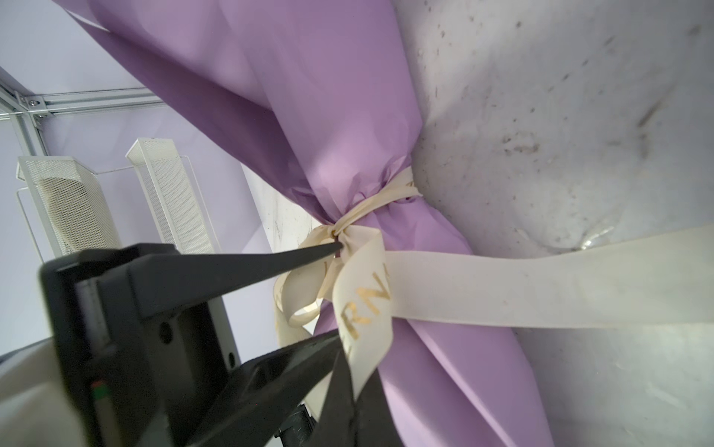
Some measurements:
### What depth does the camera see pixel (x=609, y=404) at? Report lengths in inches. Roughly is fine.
Depth: 4 in.

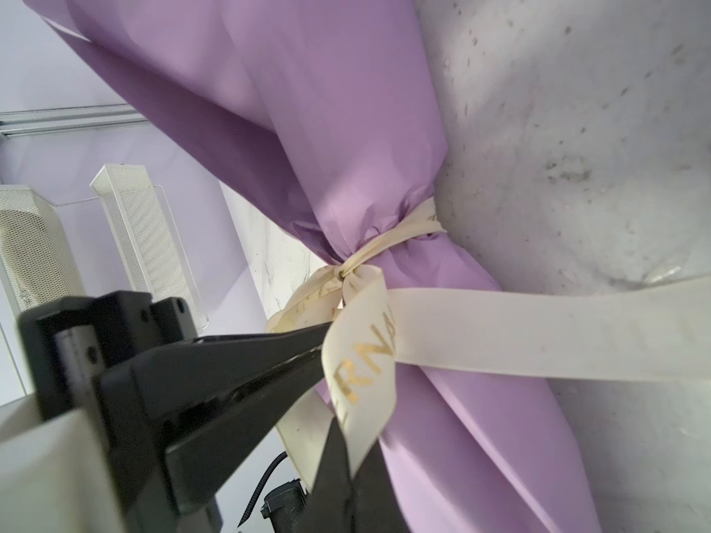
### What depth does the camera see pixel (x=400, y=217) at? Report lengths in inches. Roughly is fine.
Depth: 5 in.

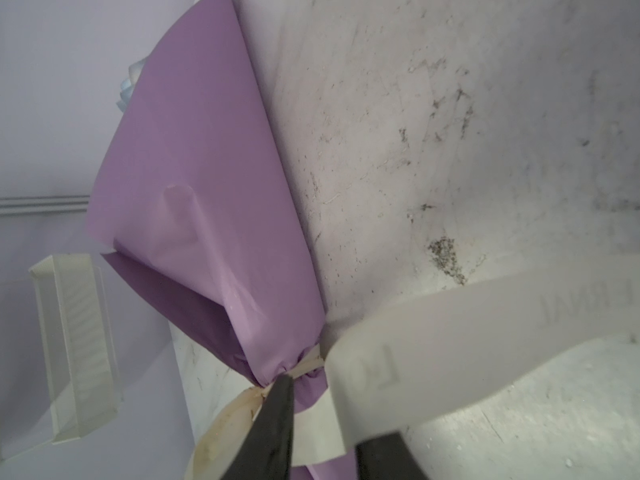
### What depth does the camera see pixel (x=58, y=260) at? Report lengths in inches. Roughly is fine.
Depth: 21 in.

